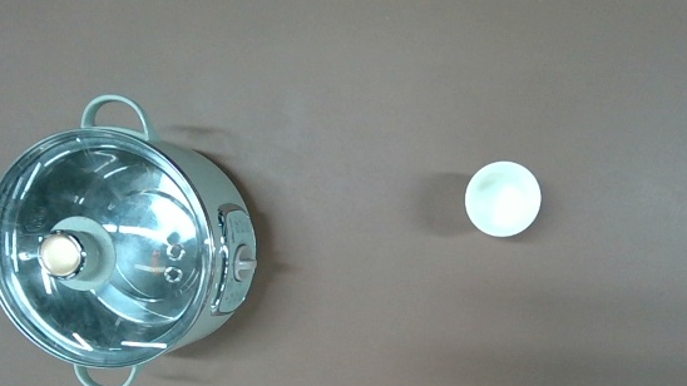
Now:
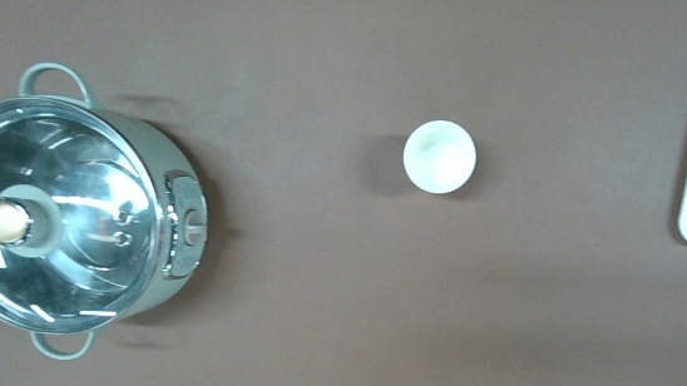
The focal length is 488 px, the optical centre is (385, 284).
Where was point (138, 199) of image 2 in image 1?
[185, 230]
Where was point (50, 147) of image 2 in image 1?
[104, 176]
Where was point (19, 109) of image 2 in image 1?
[79, 140]
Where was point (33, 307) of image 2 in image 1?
[79, 340]
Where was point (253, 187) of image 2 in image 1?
[303, 221]
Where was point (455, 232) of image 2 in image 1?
[511, 275]
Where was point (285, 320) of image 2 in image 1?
[328, 359]
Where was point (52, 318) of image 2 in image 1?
[96, 352]
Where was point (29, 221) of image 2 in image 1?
[83, 254]
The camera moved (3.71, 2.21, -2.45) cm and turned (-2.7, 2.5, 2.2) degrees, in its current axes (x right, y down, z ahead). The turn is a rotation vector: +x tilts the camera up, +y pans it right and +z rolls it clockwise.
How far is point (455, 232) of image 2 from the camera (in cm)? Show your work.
In image 1: (511, 275)
Lens distortion: small
Without the rotation = (511, 275) rotated by (2.7, -2.5, -2.2) degrees = (488, 248)
Shift in x = 488 - 455 = 33 px
Pixels from centre = 488 - 385 = 103 px
Depth = (focal length · move right - pixels from centre · move ahead) / shift = (488 · 3.71 - 103 · (-2.45)) / 33 = (1810.48 - (-252.35)) / 33 = 2062.83 / 33 = 62.5 cm
